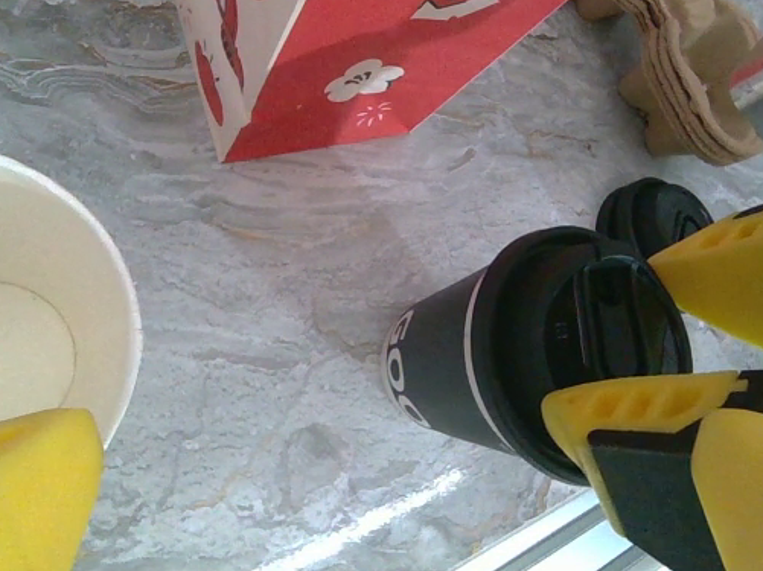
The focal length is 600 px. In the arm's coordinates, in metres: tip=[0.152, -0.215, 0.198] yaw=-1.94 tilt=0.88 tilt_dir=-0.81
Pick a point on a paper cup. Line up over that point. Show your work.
Paper cup: pixel (17, 317)
Going straight down, the gripper lands at: (194, 427)
Offset right in the image: about -0.070 m
Offset up in the image: about 0.037 m
Image right, in the arm's axes = (cos(yaw), sin(yaw)) = (cos(-1.94), sin(-1.94)) = (-0.361, -0.933)
Image up, in the arm's axes = (-sin(yaw), cos(yaw)) = (0.933, -0.361)
Move = offset right * image right + offset up * image up = -0.070 * (-0.361, -0.933) + 0.037 * (0.933, -0.361) = (0.060, 0.052) m
Goal = tip + move = (0.152, -0.215) + (0.060, 0.052) = (0.212, -0.163) m
Distance to move = sqrt(0.060^2 + 0.052^2) = 0.079 m
Already lined up (within 0.02 m)? 0.079 >= 0.02, so no
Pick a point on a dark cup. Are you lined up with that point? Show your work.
Dark cup: pixel (568, 309)
Going straight down, the gripper lands at: (194, 427)
Offset right in the image: about 0.093 m
Offset up in the image: about 0.037 m
Image right, in the arm's axes = (cos(yaw), sin(yaw)) = (cos(-1.94), sin(-1.94)) = (-0.361, -0.933)
Image up, in the arm's axes = (-sin(yaw), cos(yaw)) = (0.933, -0.361)
Move = offset right * image right + offset up * image up = 0.093 * (-0.361, -0.933) + 0.037 * (0.933, -0.361) = (0.001, -0.100) m
Goal = tip + move = (0.152, -0.215) + (0.001, -0.100) = (0.153, -0.315) m
Distance to move = sqrt(0.001^2 + (-0.100)^2) = 0.100 m
Lined up (within 0.02 m)? 0.100 >= 0.02, so no
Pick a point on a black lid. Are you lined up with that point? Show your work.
Black lid: pixel (649, 213)
Going straight down, the gripper lands at: (194, 427)
Offset right in the image: about 0.248 m
Offset up in the image: about 0.121 m
Image right, in the arm's axes = (cos(yaw), sin(yaw)) = (cos(-1.94), sin(-1.94)) = (-0.361, -0.933)
Image up, in the arm's axes = (-sin(yaw), cos(yaw)) = (0.933, -0.361)
Move = offset right * image right + offset up * image up = 0.248 * (-0.361, -0.933) + 0.121 * (0.933, -0.361) = (0.023, -0.275) m
Goal = tip + move = (0.152, -0.215) + (0.023, -0.275) = (0.175, -0.490) m
Distance to move = sqrt(0.023^2 + (-0.275)^2) = 0.276 m
Lined up (within 0.02 m)? 0.276 >= 0.02, so no
